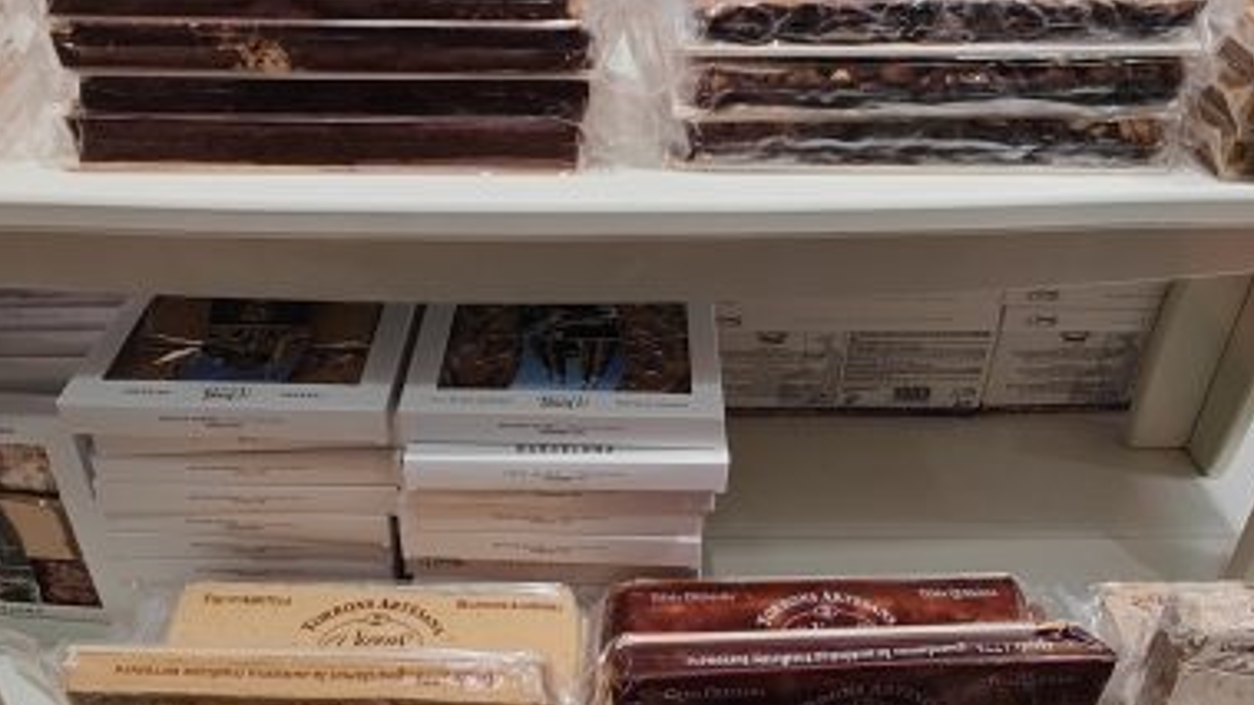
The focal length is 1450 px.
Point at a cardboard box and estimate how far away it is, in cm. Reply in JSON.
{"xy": [243, 375], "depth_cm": 78.4}
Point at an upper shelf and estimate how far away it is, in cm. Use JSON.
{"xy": [484, 203], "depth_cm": 63.0}
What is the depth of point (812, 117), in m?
0.646
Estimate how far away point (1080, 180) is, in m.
0.653
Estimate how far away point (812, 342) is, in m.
1.018
